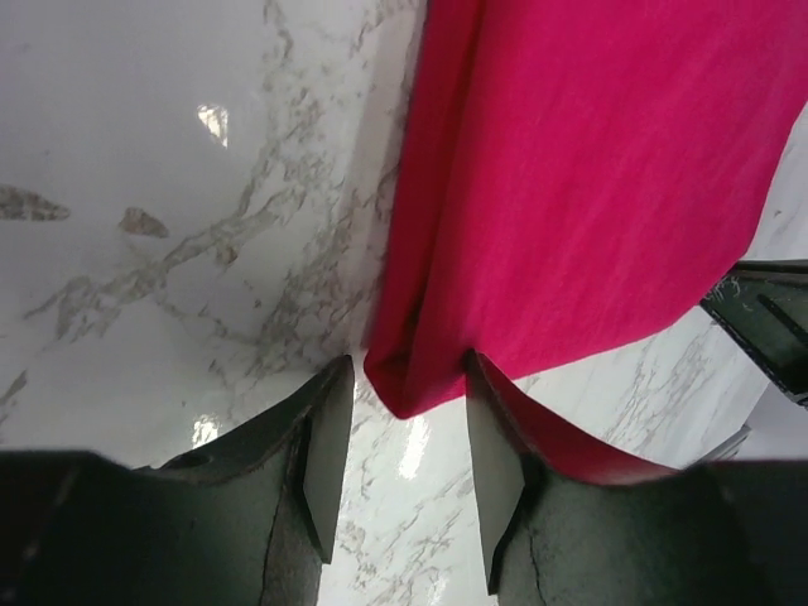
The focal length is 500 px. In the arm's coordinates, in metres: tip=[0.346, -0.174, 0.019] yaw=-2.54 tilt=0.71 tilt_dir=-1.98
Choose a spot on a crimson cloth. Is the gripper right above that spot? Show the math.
Crimson cloth: pixel (596, 142)
Spot straight below the gripper: (405, 366)
Error right in the picture ≈ 0.068 m
Error up in the picture ≈ 0.058 m
Picture right, in the arm's axes = (cos(yaw), sin(yaw)) = (cos(-2.54), sin(-2.54)) = (-0.824, -0.566)
Picture up, in the arm's axes = (-sin(yaw), cos(yaw)) = (0.566, -0.824)
Move = error right × picture right + error up × picture up = 0.068 × (-0.824, -0.566) + 0.058 × (0.566, -0.824) = (-0.023, -0.086) m
Target = tip + move = (0.346, -0.174) + (-0.023, -0.086) = (0.323, -0.260) m
Distance to move = √((-0.023)² + (-0.086)²) = 0.089 m
Lined up (within 0.02 m)? 0.089 ≥ 0.02, so no
